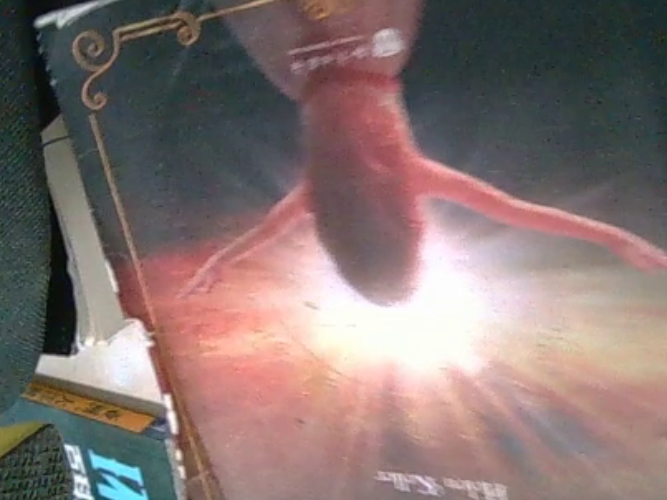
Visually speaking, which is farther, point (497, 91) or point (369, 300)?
point (369, 300)

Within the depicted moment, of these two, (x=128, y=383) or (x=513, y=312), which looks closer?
(x=513, y=312)

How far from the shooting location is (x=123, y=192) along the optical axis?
16.4 cm

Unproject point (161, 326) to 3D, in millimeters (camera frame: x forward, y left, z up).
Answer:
(177, 45, -20)

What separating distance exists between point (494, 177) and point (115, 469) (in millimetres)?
173

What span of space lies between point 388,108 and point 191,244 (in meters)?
0.064

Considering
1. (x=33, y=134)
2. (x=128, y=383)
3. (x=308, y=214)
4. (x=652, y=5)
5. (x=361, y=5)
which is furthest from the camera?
(x=128, y=383)

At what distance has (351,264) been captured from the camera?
0.474 ft

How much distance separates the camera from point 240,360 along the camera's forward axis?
170 millimetres

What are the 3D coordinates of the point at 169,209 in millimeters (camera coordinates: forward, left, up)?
(161, 39, 10)

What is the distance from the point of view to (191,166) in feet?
0.507

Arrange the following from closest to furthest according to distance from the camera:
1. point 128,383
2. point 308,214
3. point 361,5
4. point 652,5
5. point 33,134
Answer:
point 652,5, point 361,5, point 308,214, point 33,134, point 128,383

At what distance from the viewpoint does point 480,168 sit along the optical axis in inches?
4.79

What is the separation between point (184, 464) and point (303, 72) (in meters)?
0.120

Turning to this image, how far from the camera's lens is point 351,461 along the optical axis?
16.6cm

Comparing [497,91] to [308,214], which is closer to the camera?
[497,91]

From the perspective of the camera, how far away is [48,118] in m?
0.173

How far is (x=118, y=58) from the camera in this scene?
0.152 meters

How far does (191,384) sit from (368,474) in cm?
5.3

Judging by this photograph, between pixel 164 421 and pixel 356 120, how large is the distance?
0.131 metres

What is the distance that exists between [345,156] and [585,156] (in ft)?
0.158

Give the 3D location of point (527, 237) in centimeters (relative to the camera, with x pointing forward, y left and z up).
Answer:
(12.2, -3.7, 0.2)

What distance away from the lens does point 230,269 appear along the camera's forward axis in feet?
0.527
